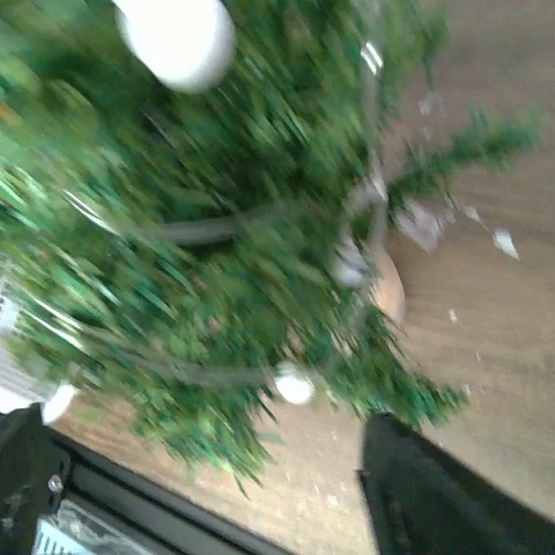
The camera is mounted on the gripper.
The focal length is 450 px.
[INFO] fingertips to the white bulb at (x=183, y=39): 7.6 centimeters
